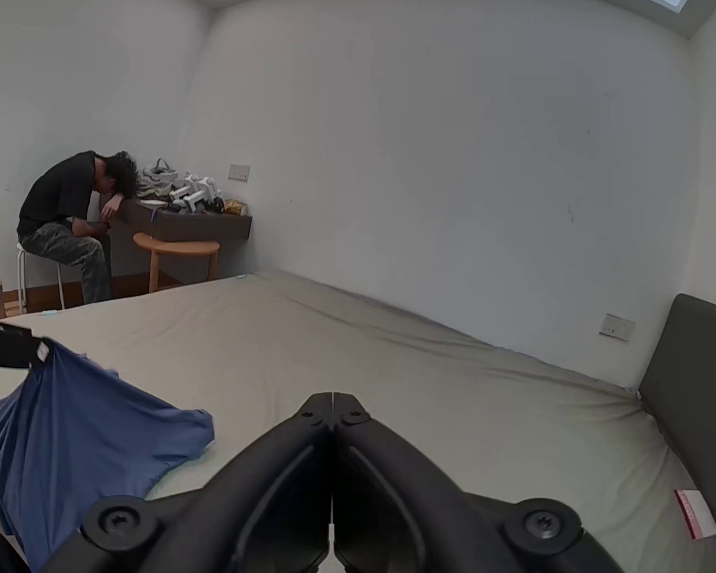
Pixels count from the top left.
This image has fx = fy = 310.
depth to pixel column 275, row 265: 1.72 metres.
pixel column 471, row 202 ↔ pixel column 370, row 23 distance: 1.12 metres.
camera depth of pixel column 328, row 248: 1.56 metres.
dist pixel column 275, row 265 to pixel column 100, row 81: 1.73 metres.
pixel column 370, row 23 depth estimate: 1.25 metres.
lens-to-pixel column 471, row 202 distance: 1.27 metres.
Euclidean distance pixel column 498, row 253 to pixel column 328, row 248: 0.83 metres.
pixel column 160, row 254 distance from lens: 1.16 metres.
